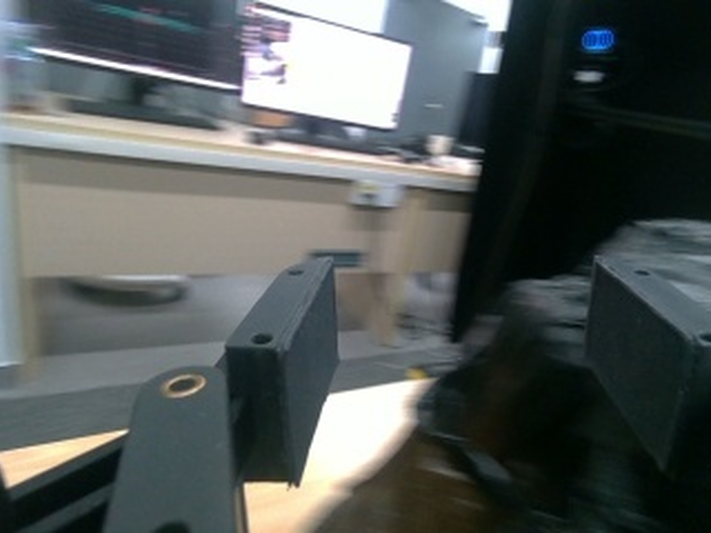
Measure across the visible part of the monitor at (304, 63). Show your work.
True size ~ 63.5 cm
Opposite edges: (246, 52), (405, 83)
Apparent size = sqrt((405 - 246)**2 + (83 - 52)**2) = 162 px
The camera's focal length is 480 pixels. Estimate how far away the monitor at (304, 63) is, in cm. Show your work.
Distance from the camera = focal length * true size / apparent size = 480 * 63.5 / 162 = 188.1 cm
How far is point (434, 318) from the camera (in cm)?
232.8
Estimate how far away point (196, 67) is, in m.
1.623
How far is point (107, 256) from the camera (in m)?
1.363
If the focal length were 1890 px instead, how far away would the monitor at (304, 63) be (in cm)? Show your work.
Distance from the camera = focal length * true size / apparent size = 1890 * 63.5 / 162 = 740.8 cm
